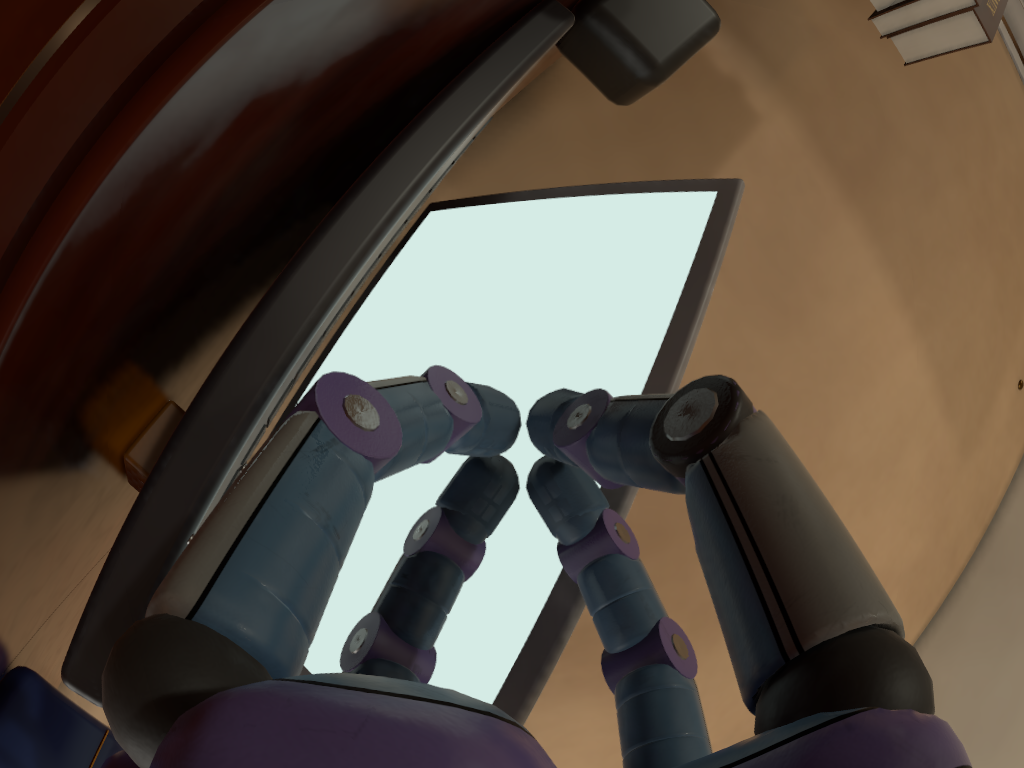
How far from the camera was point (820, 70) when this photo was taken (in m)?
0.579

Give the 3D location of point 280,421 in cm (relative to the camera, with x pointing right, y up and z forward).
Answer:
(-16.3, -2.6, 33.8)

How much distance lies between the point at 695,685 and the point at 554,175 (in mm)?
503

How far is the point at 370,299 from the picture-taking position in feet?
1.203

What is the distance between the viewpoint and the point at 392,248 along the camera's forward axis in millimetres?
495

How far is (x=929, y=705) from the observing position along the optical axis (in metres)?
0.036

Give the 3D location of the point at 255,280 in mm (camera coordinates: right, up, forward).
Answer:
(-119, 48, 216)

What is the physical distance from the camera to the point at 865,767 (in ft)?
0.093

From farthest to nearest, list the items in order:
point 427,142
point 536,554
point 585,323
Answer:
point 585,323 > point 536,554 > point 427,142

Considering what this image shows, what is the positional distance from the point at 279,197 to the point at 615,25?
24.3 cm

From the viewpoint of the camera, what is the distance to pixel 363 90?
0.141 m

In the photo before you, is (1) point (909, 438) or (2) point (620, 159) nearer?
(2) point (620, 159)

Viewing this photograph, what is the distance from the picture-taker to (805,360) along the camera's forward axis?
0.644 m

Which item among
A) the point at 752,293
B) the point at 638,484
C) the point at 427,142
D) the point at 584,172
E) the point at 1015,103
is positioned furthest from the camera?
the point at 1015,103

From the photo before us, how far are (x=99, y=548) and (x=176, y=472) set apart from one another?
0.870 feet

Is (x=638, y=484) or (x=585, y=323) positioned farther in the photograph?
(x=585, y=323)

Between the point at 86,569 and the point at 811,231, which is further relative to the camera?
the point at 811,231

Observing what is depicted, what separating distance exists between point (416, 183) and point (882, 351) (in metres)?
0.823

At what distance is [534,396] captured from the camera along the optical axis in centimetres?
23.7

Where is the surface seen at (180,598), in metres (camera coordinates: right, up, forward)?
(-0.039, -0.025, 0.049)

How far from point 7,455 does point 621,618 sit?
17.3 centimetres

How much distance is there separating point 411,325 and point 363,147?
0.449 feet

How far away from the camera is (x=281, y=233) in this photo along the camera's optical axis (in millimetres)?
196
